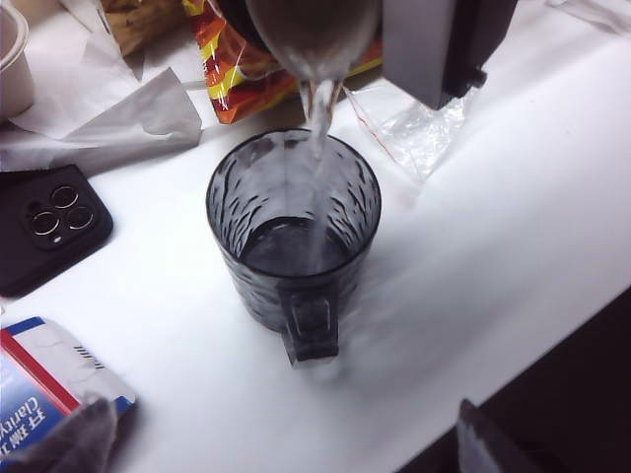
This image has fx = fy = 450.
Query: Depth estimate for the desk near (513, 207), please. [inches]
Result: Around 12.2 in
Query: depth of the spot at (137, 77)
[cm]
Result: Around 34.0 cm
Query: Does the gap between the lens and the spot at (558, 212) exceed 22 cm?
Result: Yes
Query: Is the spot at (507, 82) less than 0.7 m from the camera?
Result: Yes
